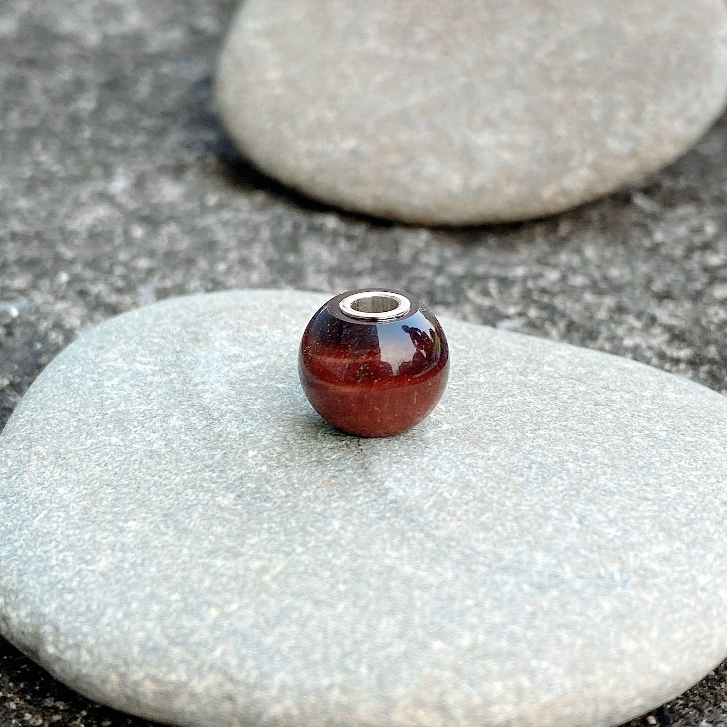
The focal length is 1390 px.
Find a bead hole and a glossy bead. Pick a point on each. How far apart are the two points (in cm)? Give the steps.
Bead hole: at (375, 304), depth ≈ 13.3 cm
Glossy bead: at (373, 362), depth ≈ 12.8 cm
Difference in the image plane ≈ 0.6 cm
Depth difference = 13.3 - 12.8 = 0.5 cm
Total distance = √(difference in the image plane² + depth difference²) = √(0.6² + 0.5²) = 0.8 cm
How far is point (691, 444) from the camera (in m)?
0.138
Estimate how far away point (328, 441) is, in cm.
13.6
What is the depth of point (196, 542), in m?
0.126
